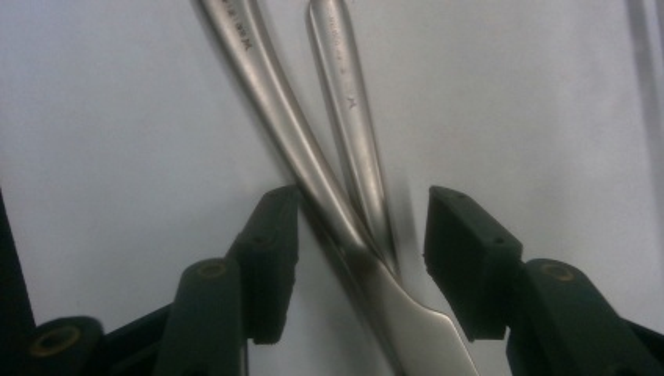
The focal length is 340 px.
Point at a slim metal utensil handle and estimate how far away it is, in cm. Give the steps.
Location: (350, 88)
Opposite edges: (342, 138), (373, 131)
Size in pixels = √((373 - 342)² + (138 - 131)²) = 32 px
Actual size ≈ 1.0 cm
Distance from the camera = focal length × actual size / size in pixels = 340 × 1.0 / 32 = 10.6 cm
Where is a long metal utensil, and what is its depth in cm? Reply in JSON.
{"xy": [415, 332], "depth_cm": 10.4}
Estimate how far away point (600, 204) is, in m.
0.128
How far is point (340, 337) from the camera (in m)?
0.113
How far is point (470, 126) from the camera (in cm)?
11.9
